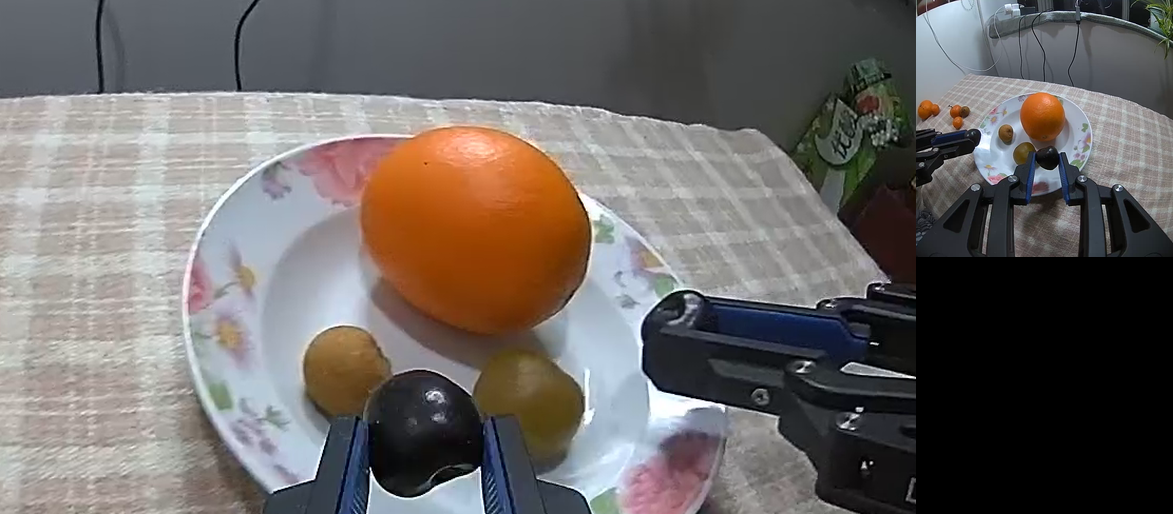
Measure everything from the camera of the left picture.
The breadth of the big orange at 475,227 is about 7.4 cm.
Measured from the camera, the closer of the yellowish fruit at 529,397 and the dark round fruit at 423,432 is the dark round fruit.
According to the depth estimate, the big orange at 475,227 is 18.9 cm from the camera.
